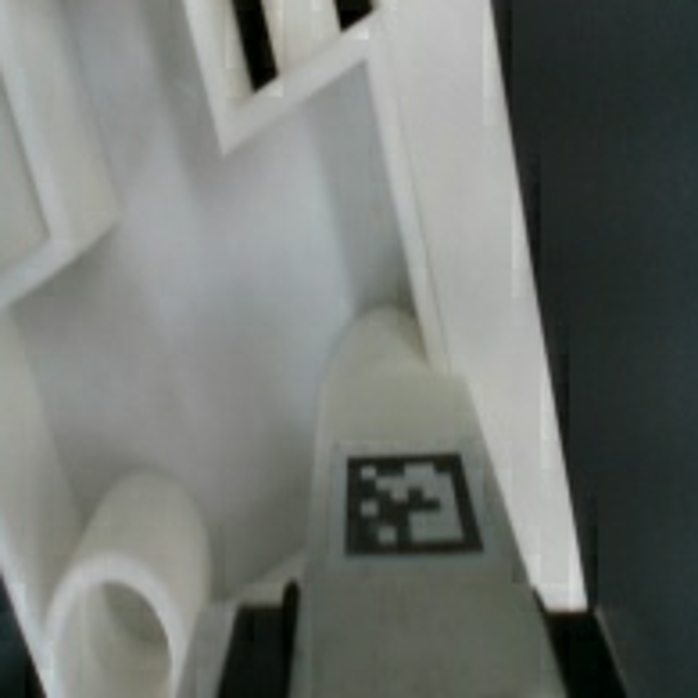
Of the spot at pixel (391, 130) and the spot at pixel (198, 331), the one with the larger depth is the spot at pixel (198, 331).
Between the spot at pixel (506, 159) and the spot at pixel (130, 202), the lens is nearest to the spot at pixel (506, 159).
From the lens, the spot at pixel (184, 37) is about 138 mm away.
As the crow flies, the spot at pixel (130, 202) to the spot at pixel (603, 470) is 135 mm.
Along the camera's viewing axis, the spot at pixel (603, 470) is 160 mm out.
The distance from the camera to the spot at pixel (388, 384) is 104 mm.
